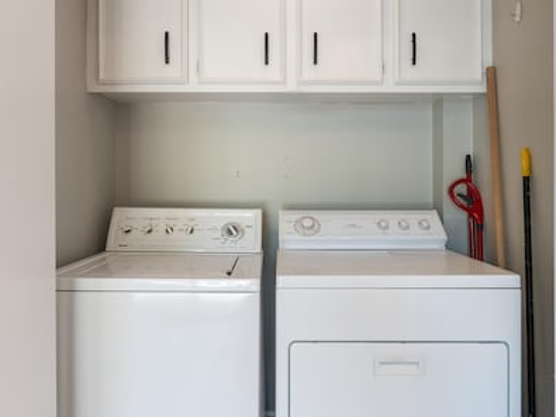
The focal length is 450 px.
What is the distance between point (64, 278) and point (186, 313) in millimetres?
402

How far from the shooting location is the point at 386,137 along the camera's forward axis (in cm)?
225

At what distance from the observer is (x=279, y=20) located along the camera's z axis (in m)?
1.86

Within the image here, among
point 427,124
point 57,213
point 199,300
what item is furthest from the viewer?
point 427,124

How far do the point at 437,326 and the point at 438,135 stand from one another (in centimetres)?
107

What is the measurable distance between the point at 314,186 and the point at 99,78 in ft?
3.63

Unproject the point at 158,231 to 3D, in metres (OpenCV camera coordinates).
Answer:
(-0.54, 0.10, 2.04)

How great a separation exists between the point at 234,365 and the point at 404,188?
129cm

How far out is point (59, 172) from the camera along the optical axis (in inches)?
65.3

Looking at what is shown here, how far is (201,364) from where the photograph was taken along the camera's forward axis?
4.61ft

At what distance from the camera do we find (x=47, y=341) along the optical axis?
4.19 ft

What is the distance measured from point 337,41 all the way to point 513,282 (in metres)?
1.15

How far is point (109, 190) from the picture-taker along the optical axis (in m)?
2.15

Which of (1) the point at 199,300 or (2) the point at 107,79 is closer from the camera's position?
(1) the point at 199,300

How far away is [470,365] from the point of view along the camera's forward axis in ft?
4.74

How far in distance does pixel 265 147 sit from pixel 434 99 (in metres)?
0.85

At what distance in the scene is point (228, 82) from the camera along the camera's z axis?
188cm

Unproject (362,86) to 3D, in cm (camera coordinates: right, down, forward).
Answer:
(36, -52, 190)

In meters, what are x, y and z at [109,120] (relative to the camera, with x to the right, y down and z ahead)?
(-0.81, -0.42, 2.13)

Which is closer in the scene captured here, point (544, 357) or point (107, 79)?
point (544, 357)

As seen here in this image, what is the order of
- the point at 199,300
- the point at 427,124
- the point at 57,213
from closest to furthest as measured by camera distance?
the point at 199,300 → the point at 57,213 → the point at 427,124

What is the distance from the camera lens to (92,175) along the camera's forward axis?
6.39 ft
